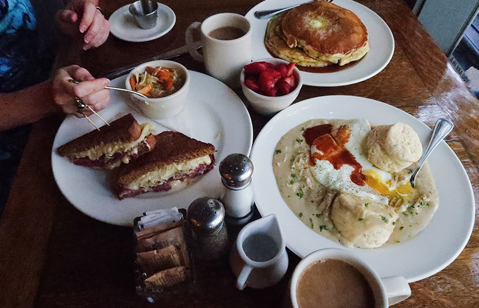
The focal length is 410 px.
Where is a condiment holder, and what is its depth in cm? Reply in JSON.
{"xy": [162, 255], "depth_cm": 40.4}
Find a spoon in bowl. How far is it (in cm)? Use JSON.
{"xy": [114, 88], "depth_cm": 54.3}
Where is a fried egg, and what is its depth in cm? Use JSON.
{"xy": [346, 171], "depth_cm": 56.0}
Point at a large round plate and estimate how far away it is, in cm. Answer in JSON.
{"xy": [387, 255], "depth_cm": 46.6}
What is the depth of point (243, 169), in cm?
42.9
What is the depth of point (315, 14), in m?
0.72
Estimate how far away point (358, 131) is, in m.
0.59
